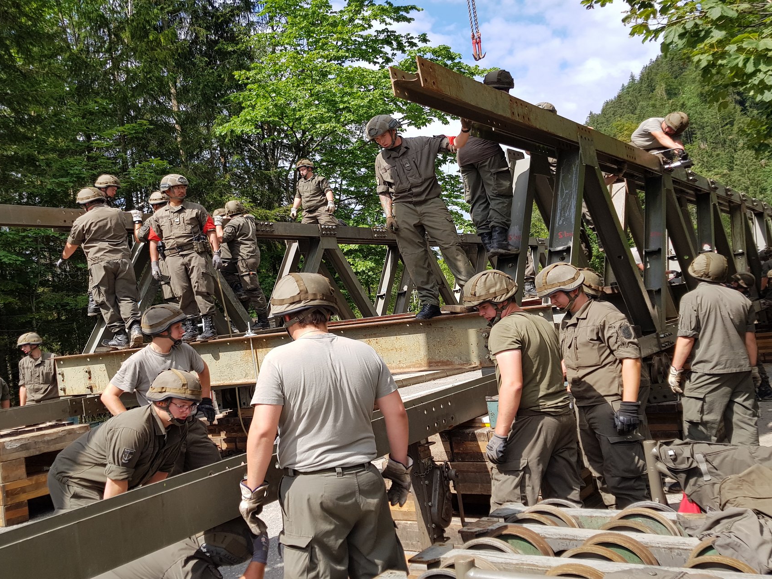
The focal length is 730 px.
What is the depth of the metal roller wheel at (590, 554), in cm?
282.4
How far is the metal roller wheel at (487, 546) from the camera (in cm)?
302.5
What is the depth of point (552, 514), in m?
3.48
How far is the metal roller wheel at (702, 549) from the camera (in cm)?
275.0
